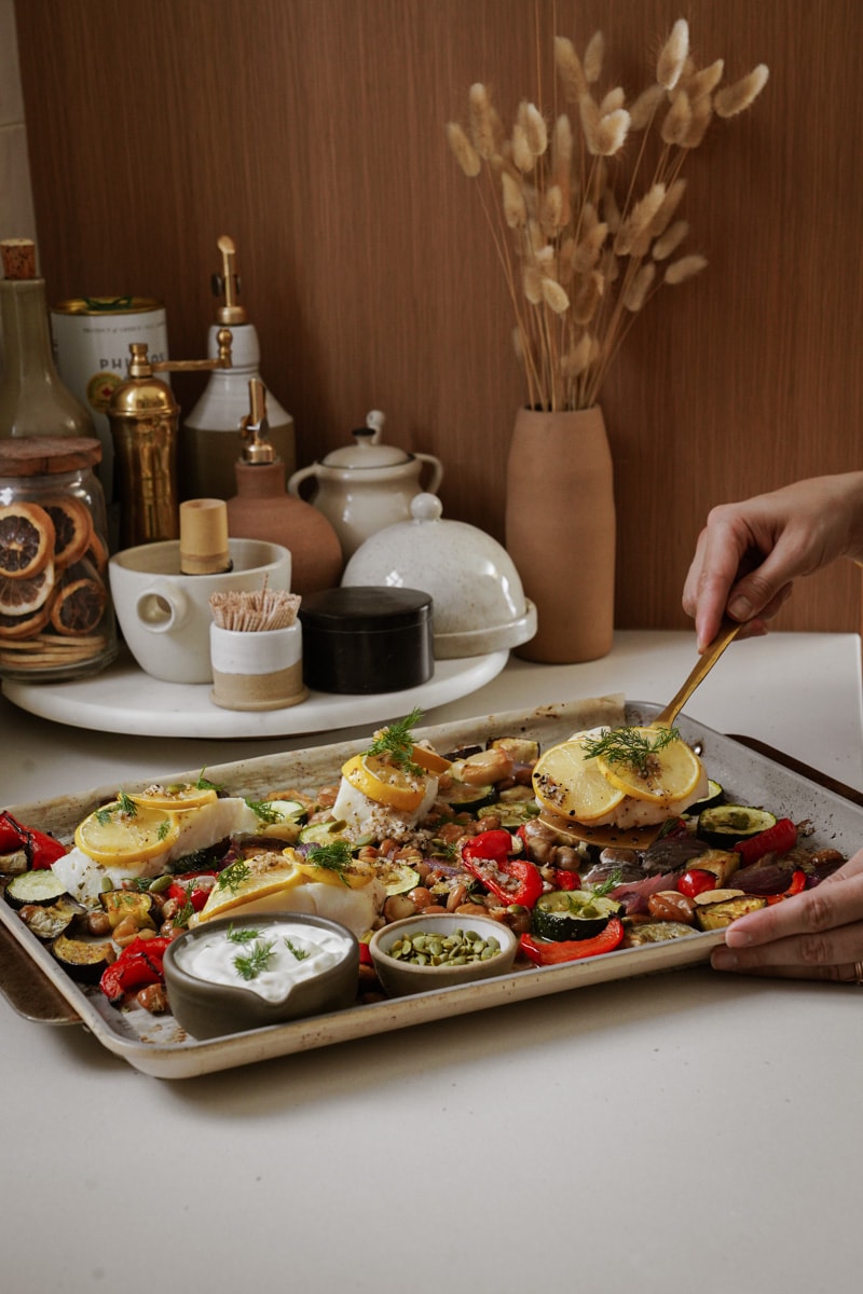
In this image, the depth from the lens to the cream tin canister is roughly 7.1 feet.
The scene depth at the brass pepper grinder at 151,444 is 6.9 feet.
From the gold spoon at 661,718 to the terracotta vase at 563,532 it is 1.4 feet.
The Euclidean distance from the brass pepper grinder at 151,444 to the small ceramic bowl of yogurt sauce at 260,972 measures 2.5 feet.
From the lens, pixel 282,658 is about 6.3 feet away.
